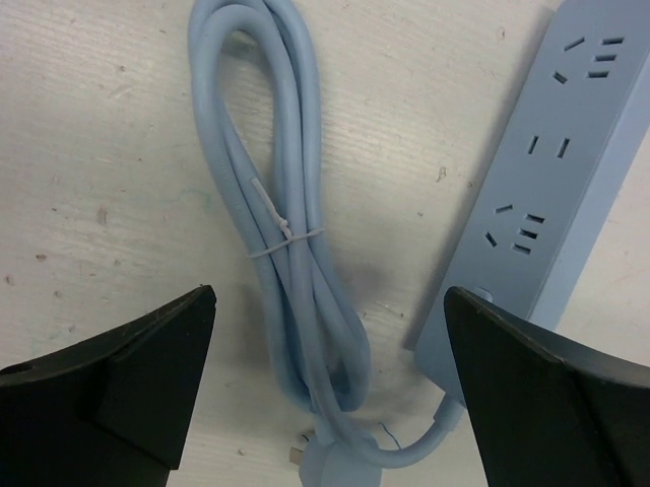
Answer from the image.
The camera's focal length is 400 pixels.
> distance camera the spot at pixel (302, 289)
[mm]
Maybe 147 millimetres.
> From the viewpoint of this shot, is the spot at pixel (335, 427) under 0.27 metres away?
Yes.
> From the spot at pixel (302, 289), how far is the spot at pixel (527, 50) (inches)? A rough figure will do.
Somewhere around 6 inches.
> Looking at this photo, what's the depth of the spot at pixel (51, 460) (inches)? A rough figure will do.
3 inches from the camera.
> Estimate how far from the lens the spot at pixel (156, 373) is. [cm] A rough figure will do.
10 centimetres or so.
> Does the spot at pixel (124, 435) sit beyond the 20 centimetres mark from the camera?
No.
